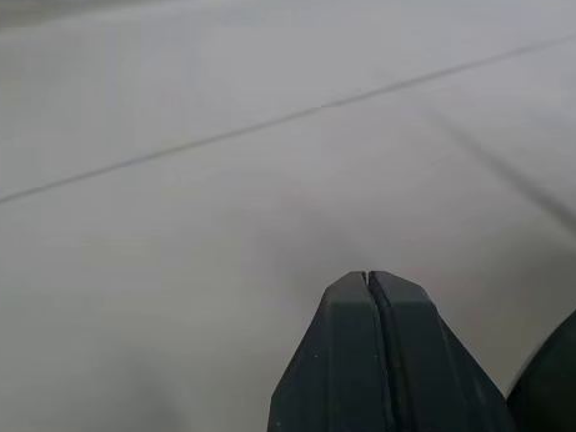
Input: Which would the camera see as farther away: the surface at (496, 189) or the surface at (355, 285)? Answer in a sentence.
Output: Of the surface at (496, 189) and the surface at (355, 285), the one sitting further away is the surface at (496, 189).
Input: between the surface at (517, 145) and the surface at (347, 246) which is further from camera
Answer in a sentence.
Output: Between the surface at (517, 145) and the surface at (347, 246), the more distant from the lens is the surface at (517, 145).
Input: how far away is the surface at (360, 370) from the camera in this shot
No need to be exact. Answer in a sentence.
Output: The range from the camera to the surface at (360, 370) is 6 centimetres.
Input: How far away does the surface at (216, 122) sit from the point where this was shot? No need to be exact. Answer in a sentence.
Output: The estimated depth of the surface at (216, 122) from the camera is 26 centimetres.
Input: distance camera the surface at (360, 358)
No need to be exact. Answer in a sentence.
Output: From the lens, the surface at (360, 358) is about 6 centimetres away.
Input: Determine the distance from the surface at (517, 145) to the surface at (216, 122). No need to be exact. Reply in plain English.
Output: Straight-line distance, the surface at (517, 145) to the surface at (216, 122): 17 centimetres.
